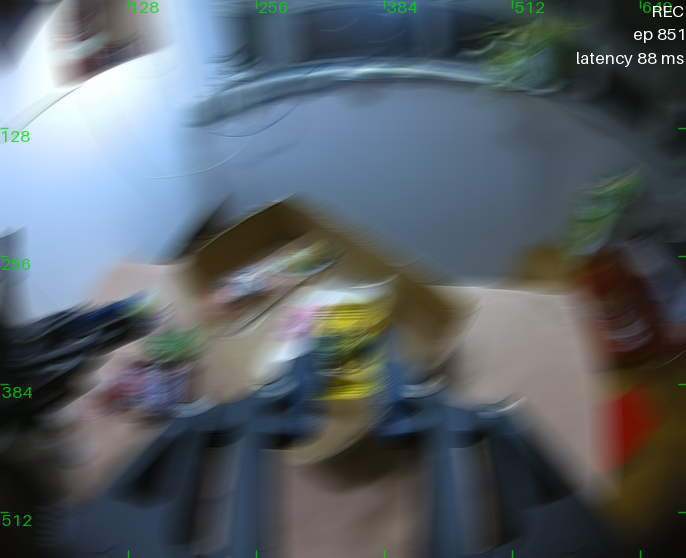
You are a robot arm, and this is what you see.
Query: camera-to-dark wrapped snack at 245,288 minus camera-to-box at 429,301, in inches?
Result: 1.8 in
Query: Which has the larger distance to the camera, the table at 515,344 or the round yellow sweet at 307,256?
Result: the round yellow sweet
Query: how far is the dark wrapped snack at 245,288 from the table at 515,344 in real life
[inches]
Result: 11.3 in
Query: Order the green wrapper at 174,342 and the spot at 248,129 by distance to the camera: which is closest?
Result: the green wrapper at 174,342
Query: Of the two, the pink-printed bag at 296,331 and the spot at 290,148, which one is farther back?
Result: the spot at 290,148
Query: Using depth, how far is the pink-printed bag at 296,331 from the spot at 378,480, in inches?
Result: 5.7 in
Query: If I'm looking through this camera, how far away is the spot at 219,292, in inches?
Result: 10.9 in
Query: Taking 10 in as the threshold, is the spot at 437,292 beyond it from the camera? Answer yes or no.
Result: no
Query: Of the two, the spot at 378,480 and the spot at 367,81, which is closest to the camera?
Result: the spot at 378,480
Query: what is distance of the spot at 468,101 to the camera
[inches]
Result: 16.8 in
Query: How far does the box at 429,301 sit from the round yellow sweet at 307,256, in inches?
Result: 5.8 in
